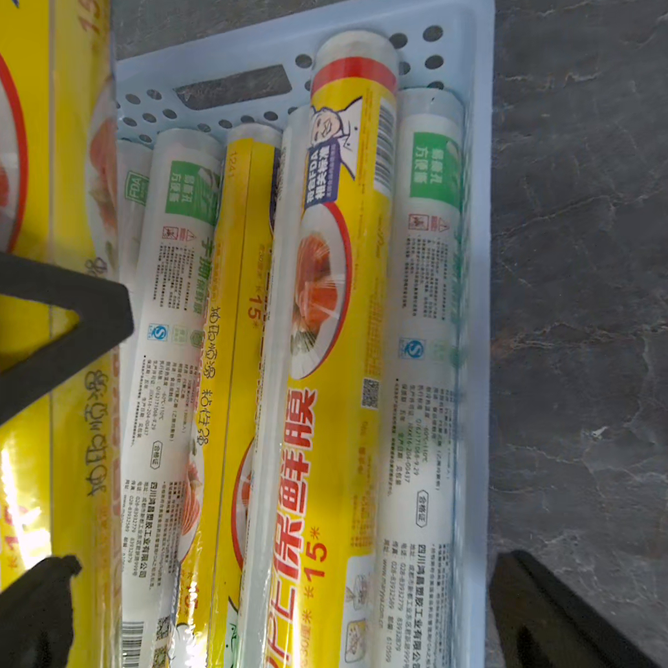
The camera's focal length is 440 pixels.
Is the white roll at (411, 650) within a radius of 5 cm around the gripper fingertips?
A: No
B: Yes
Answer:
A
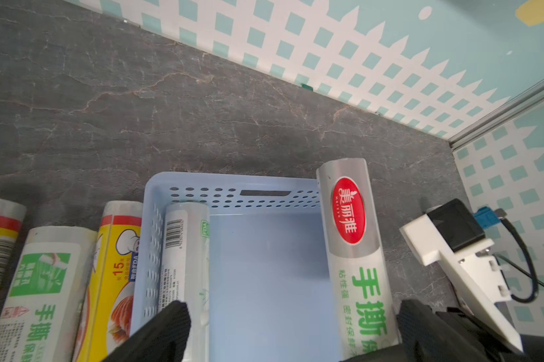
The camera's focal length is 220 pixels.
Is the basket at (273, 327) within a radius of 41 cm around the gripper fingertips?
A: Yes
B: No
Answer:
A
